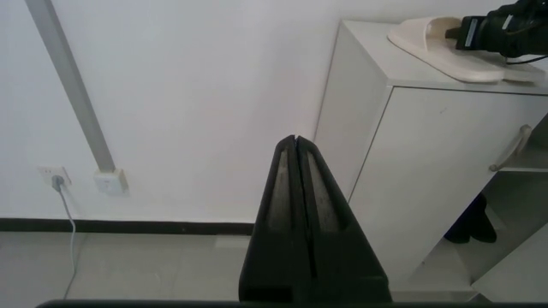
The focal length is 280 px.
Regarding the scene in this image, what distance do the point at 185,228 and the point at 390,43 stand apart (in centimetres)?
91.1

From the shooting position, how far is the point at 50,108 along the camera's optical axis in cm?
71.1

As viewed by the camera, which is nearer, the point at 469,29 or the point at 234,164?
the point at 469,29

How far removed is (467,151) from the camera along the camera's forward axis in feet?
1.50

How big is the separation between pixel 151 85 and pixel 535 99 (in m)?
0.74

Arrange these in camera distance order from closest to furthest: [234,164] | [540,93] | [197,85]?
[540,93] → [197,85] → [234,164]

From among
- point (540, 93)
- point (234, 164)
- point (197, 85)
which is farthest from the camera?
point (234, 164)

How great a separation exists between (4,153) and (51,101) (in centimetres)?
27.5

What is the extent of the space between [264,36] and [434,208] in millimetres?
515

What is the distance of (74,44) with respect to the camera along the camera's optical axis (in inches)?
24.14

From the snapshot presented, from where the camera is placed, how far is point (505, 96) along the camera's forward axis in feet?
1.28

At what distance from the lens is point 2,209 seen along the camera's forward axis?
95.6cm

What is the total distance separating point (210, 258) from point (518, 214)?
0.96m

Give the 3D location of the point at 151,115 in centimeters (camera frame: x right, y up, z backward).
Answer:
(-32.3, 11.2, -73.4)

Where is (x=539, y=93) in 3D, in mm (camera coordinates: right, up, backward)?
(380, 91, -393)

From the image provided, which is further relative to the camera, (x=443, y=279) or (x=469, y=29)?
(x=443, y=279)

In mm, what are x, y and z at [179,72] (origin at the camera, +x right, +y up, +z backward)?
(-224, 203, -663)

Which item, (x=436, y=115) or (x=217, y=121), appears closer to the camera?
(x=436, y=115)

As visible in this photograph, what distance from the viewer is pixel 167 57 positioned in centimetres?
63.9

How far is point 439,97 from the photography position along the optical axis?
1.285 feet

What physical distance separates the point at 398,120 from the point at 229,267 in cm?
81.9

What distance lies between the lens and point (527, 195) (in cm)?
72.4

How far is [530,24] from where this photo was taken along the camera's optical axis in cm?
35.2
